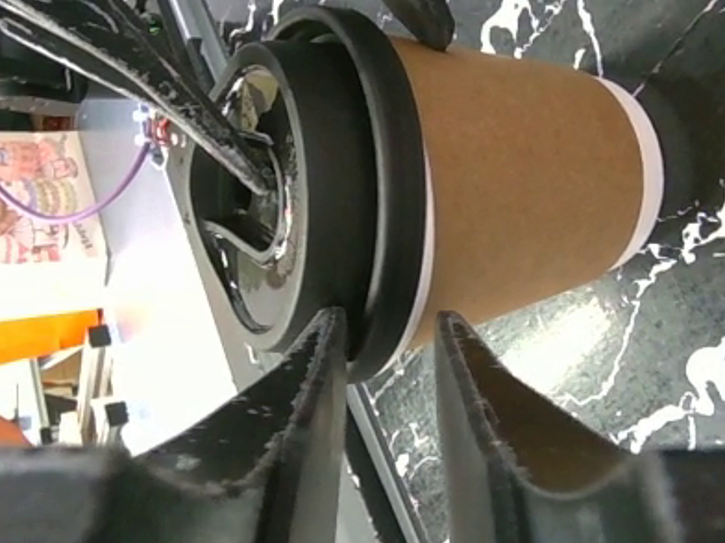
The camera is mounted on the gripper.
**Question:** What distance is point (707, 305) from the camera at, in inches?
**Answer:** around 7.4 inches

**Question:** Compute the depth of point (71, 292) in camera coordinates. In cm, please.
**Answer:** around 88.2 centimeters

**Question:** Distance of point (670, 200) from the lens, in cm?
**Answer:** around 19.3 centimeters

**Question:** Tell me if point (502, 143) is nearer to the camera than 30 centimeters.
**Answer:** yes

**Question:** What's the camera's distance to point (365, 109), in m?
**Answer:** around 0.144 meters

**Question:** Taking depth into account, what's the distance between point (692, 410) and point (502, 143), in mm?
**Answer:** around 100 millimeters

